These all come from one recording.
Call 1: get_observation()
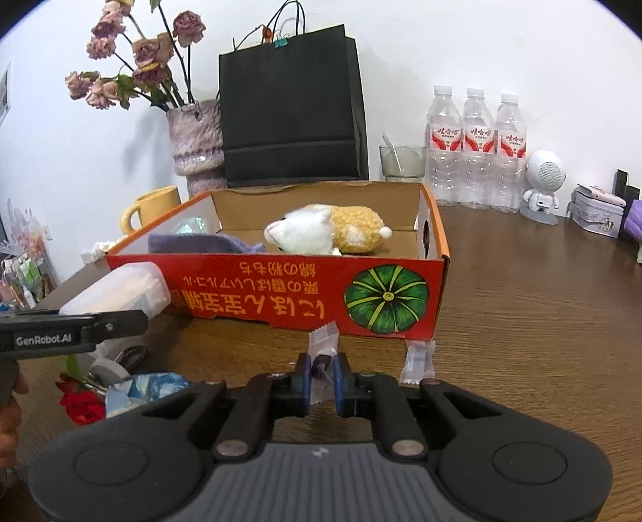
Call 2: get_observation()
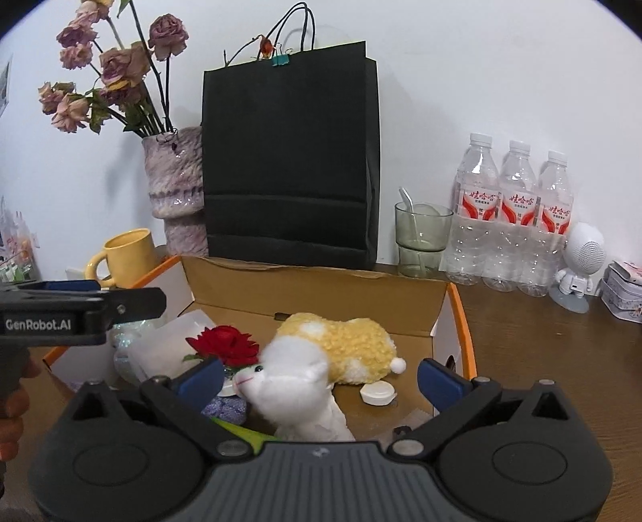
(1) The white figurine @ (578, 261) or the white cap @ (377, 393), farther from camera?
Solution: The white figurine.
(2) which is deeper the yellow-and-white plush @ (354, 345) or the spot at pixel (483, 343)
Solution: The spot at pixel (483, 343).
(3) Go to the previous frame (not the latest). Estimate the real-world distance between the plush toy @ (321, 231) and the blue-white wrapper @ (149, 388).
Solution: Around 19.1 cm.
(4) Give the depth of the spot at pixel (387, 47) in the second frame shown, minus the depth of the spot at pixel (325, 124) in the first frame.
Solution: -9.6 cm.
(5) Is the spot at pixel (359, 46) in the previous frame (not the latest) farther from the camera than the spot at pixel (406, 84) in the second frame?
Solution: Yes.
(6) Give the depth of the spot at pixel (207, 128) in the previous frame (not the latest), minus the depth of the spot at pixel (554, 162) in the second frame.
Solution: 19.0 cm.
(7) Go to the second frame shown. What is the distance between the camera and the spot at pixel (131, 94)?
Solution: Around 29.5 cm.
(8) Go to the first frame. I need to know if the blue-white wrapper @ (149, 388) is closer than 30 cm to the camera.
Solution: Yes.
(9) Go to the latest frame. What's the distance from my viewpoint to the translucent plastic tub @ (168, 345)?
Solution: Around 23.4 cm.
